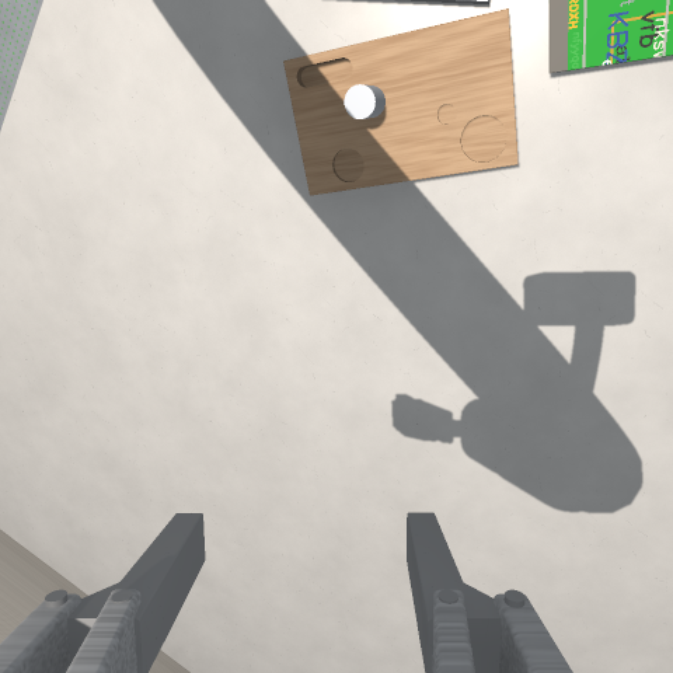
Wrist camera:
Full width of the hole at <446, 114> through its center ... 1.4 centimeters
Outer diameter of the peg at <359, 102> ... 2.3 centimeters
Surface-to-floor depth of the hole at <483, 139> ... 0.3 centimeters
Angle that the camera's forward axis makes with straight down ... 29 degrees
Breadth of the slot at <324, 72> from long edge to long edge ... 1.5 centimeters
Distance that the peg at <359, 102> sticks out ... 3.5 centimeters
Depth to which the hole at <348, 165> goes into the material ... 0.5 centimeters
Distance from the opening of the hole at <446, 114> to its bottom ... 0.3 centimeters
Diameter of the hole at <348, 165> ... 2.7 centimeters
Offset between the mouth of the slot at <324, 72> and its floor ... 1.0 centimeters
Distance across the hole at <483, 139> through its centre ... 3.4 centimeters
